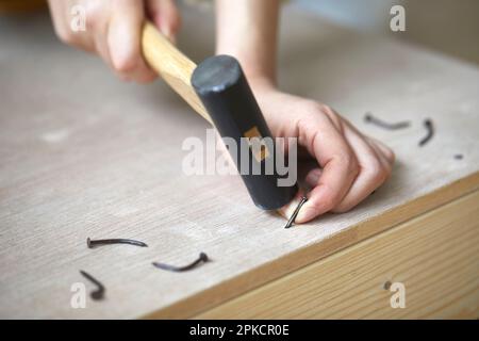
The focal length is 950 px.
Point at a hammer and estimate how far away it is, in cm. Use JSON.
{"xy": [223, 110], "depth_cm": 53.0}
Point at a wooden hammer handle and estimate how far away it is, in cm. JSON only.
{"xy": [171, 66], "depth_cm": 61.8}
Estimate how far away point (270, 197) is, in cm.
57.3
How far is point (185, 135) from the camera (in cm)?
69.9
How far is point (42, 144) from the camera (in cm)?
69.5
